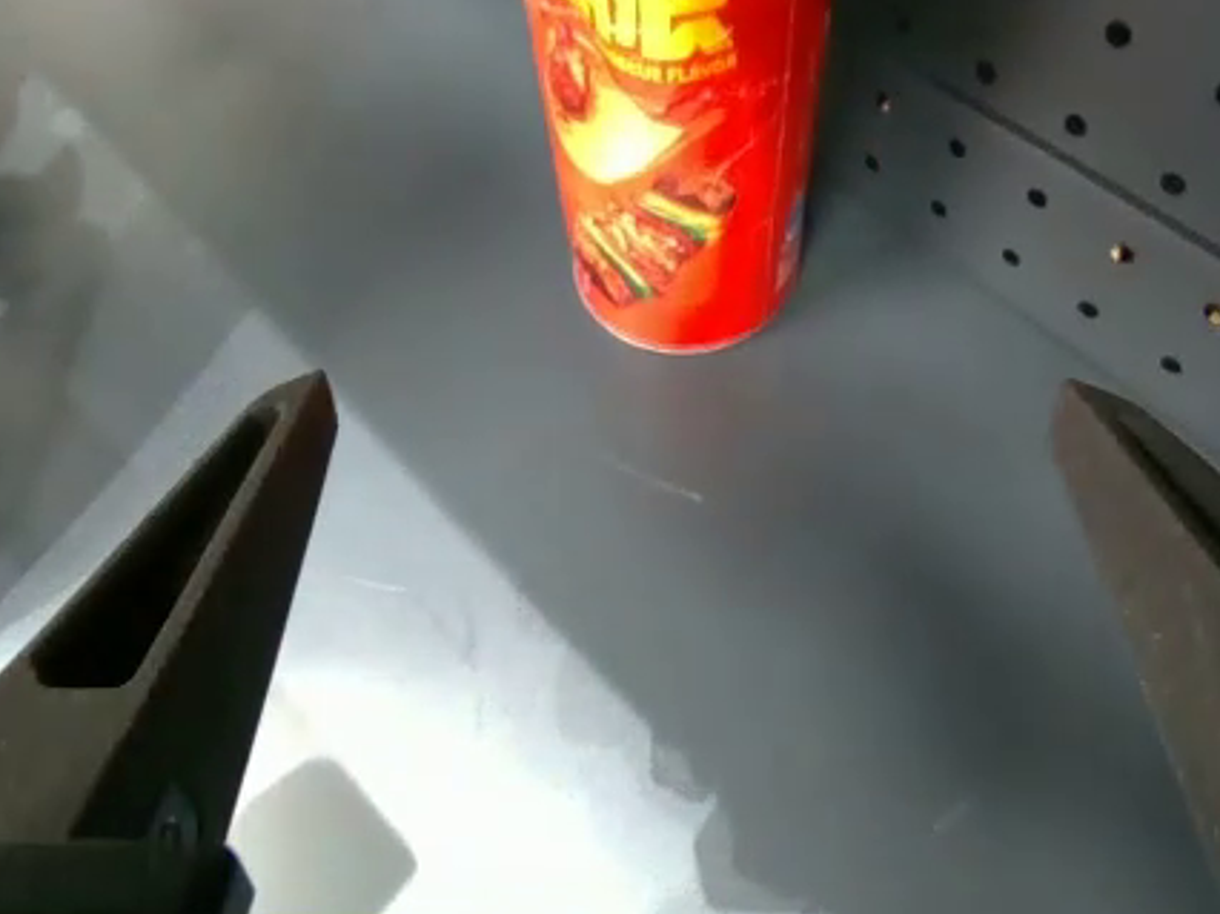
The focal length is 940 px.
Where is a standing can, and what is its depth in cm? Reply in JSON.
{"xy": [680, 118], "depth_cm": 19.0}
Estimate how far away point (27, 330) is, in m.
0.303
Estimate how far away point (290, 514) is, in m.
0.106
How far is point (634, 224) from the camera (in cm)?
22.6
